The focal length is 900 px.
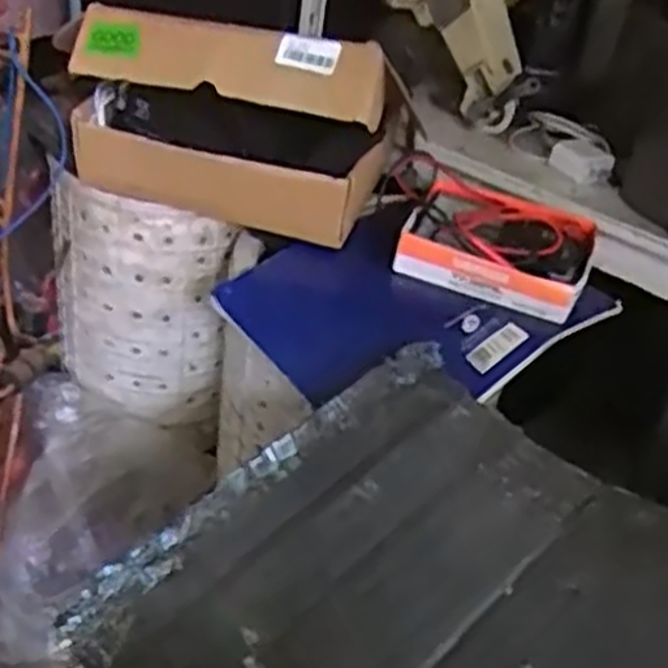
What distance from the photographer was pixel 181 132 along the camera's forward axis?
816mm

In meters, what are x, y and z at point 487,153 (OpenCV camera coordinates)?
(0.164, -0.195, 1.006)

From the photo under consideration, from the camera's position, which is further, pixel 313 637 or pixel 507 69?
pixel 507 69

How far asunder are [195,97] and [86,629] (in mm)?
455

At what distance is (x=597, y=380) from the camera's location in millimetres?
1173

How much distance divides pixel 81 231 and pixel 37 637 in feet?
1.349

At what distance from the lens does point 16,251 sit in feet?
3.715

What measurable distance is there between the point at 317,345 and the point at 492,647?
1.118ft

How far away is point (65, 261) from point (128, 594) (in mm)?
489

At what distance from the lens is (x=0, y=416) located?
0.910 metres

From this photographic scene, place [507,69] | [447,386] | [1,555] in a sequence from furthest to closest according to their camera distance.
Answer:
[507,69] > [1,555] > [447,386]

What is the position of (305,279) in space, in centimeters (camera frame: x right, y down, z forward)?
(-2.7, -4.9, 82.8)

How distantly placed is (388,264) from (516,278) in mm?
113

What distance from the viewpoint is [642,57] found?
0.906m

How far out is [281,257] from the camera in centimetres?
83.3

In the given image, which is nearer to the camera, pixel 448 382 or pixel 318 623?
pixel 318 623

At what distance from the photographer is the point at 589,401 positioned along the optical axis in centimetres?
119.0

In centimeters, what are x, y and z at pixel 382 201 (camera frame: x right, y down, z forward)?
(4.7, -13.2, 92.0)

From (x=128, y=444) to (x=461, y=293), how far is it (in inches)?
15.24

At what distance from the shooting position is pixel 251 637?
555mm

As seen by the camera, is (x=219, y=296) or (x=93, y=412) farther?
(x=93, y=412)

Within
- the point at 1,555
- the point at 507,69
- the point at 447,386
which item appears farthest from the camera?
the point at 507,69

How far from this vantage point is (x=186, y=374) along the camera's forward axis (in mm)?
1008
